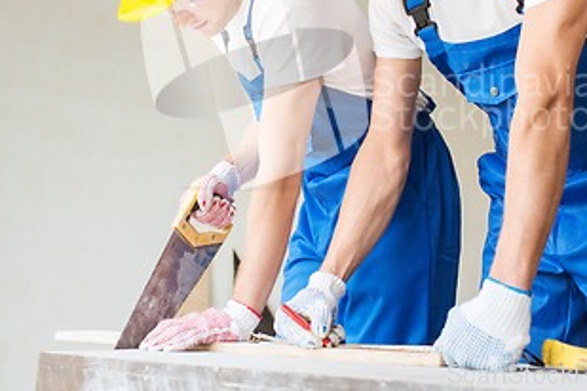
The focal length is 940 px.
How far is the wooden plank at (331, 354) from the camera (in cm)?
141.7
